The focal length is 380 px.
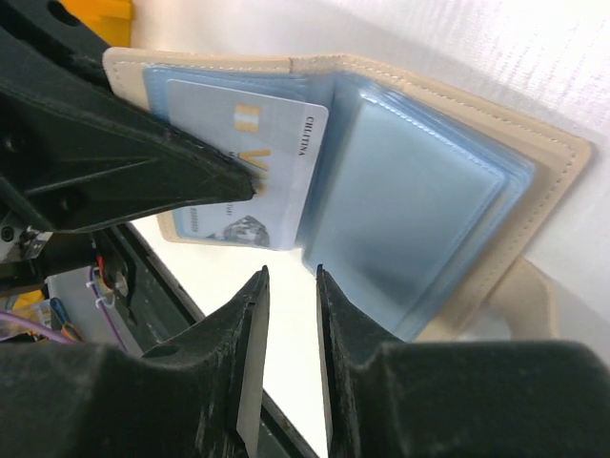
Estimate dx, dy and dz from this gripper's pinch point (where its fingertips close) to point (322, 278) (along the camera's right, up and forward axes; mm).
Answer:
(11, 3, -15)

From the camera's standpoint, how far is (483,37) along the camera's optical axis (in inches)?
4.74

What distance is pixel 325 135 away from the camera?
147mm

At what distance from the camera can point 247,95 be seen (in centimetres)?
12.2

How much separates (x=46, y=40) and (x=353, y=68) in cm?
10.0

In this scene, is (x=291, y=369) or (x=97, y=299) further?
(x=97, y=299)

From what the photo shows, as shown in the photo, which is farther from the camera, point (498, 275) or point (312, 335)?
point (312, 335)

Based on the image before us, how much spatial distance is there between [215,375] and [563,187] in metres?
0.113

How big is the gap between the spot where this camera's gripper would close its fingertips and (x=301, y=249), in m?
0.058

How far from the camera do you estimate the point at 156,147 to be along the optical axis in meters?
0.126

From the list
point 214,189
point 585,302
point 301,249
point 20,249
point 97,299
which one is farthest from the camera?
point 97,299

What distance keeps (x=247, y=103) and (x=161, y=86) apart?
2.8 cm

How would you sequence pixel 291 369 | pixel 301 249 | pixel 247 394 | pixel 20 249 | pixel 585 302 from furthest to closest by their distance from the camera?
pixel 20 249 → pixel 291 369 → pixel 301 249 → pixel 585 302 → pixel 247 394

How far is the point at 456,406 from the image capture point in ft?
0.103

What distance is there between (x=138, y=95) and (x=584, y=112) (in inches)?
5.38

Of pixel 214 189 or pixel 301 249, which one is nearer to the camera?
pixel 214 189

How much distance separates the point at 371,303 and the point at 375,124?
0.252ft

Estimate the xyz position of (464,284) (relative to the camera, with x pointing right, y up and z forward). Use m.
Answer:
(0.060, -0.020, 0.141)

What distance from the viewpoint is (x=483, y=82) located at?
12.3 cm

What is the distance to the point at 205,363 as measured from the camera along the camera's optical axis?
6.4 cm

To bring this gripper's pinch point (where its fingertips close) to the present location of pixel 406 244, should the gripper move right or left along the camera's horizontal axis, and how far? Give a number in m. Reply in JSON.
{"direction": "right", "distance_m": 0.044}

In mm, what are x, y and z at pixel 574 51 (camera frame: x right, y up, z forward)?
(76, 51, 105)

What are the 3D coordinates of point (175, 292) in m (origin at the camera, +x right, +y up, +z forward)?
(-0.124, -0.058, 0.351)

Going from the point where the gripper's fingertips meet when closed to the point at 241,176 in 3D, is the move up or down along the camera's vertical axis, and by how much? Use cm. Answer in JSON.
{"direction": "up", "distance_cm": 4.0}

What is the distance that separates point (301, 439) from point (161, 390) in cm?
24.0

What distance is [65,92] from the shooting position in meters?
0.111

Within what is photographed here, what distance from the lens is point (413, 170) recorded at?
13.1cm
